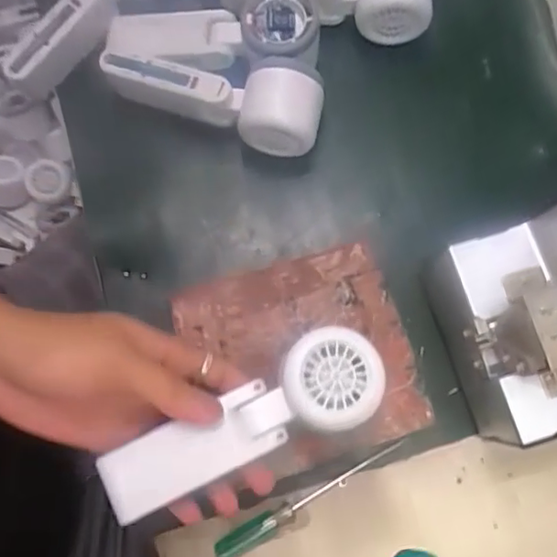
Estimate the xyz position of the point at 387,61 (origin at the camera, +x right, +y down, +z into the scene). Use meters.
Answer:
(0.089, -0.177, 0.460)

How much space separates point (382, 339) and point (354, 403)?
6.6 centimetres

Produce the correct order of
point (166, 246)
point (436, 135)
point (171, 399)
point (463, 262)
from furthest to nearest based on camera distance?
1. point (436, 135)
2. point (166, 246)
3. point (463, 262)
4. point (171, 399)

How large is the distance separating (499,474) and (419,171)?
28.4 cm

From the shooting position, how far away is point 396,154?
0.543 m

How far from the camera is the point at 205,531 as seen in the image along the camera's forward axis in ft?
1.254

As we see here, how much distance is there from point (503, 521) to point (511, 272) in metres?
0.173

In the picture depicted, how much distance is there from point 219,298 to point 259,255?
62mm

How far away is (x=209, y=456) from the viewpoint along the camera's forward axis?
1.039ft

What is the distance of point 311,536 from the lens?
385 millimetres

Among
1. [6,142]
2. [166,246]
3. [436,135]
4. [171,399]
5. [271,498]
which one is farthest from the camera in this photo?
[6,142]

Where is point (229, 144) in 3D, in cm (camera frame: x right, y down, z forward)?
(-3.7, -10.2, 43.1)

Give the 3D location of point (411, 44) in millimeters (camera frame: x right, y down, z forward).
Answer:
(105, -184, 444)

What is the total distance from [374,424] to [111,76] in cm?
30.7

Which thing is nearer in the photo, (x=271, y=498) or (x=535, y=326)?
(x=535, y=326)

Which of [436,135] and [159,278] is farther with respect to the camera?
[436,135]

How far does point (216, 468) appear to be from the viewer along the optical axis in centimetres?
31.7

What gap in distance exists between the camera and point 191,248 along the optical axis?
1.405ft

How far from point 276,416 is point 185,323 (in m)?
0.092

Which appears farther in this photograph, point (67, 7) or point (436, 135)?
point (436, 135)

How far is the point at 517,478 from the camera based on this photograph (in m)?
0.388

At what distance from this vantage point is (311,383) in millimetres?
314

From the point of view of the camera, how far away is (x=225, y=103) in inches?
16.01
